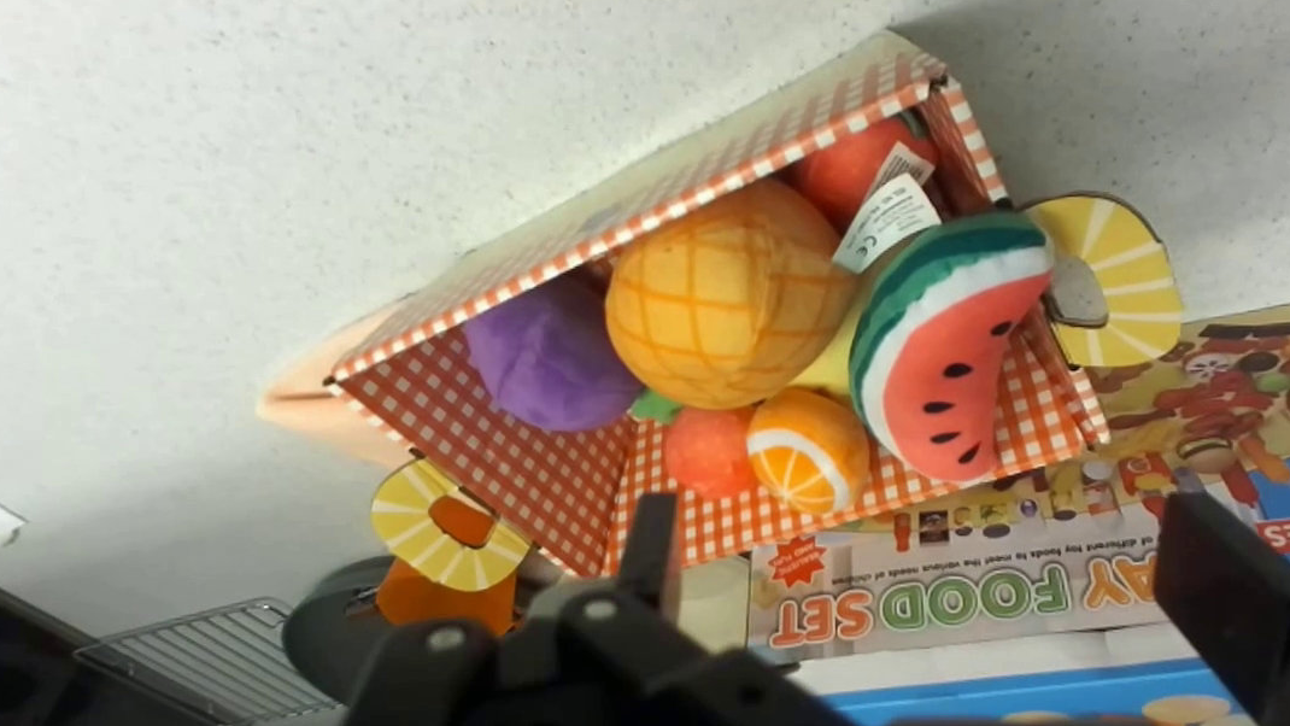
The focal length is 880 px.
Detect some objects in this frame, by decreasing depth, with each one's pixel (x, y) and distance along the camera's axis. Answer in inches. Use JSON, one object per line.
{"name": "red checkered box", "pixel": [575, 495], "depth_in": 17.2}
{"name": "red plush fruit", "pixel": [705, 451], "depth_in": 15.9}
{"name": "purple plush fruit", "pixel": [545, 356], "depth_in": 14.5}
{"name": "red plush fruit", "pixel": [838, 177], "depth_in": 12.2}
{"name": "toy food set box", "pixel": [826, 303], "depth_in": 12.0}
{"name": "yellow plush pineapple", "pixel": [725, 303], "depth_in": 11.3}
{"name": "plush watermelon slice", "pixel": [928, 350], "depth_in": 11.3}

